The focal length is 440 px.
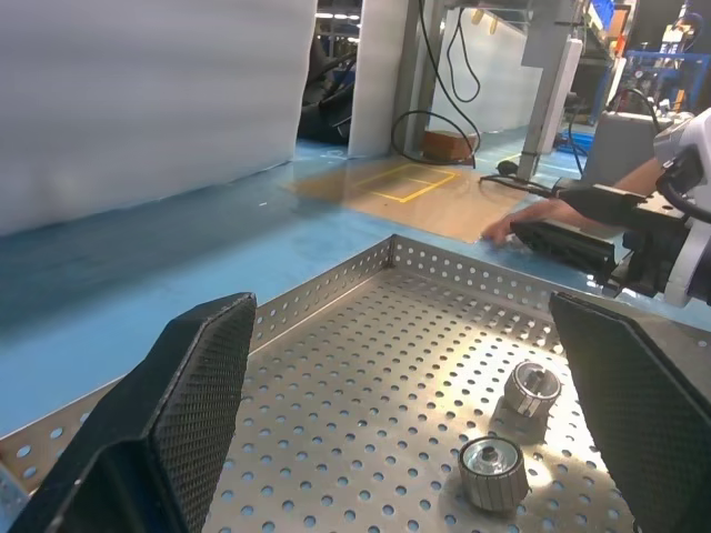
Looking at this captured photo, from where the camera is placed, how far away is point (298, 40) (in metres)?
0.79

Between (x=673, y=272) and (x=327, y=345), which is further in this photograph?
(x=327, y=345)

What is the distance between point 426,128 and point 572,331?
3.724 feet

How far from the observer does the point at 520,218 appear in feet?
1.91

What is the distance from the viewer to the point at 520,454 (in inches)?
9.14

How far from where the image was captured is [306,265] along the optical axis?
1.628 ft

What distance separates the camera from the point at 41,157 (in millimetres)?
479

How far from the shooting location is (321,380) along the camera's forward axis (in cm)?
32.1

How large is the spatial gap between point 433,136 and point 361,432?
3.176ft

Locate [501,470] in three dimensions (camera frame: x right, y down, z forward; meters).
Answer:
(0.076, 0.106, 0.226)

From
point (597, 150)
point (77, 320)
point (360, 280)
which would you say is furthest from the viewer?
point (597, 150)

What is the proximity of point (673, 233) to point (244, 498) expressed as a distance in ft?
1.01

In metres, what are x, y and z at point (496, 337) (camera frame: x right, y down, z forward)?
(0.127, 0.063, 0.393)

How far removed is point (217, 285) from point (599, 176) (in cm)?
73.5

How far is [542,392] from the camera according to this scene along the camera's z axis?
0.31 metres

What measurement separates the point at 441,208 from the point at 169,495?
0.72 m

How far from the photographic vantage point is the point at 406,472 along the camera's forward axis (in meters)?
0.25

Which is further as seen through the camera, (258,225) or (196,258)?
(258,225)

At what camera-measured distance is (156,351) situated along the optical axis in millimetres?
74

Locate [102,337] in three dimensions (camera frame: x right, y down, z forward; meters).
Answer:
(-0.200, 0.055, 0.343)

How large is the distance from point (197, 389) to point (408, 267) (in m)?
0.44

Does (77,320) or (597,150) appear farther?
(597,150)

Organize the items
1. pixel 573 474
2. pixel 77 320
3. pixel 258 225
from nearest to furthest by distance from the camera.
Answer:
1. pixel 573 474
2. pixel 77 320
3. pixel 258 225
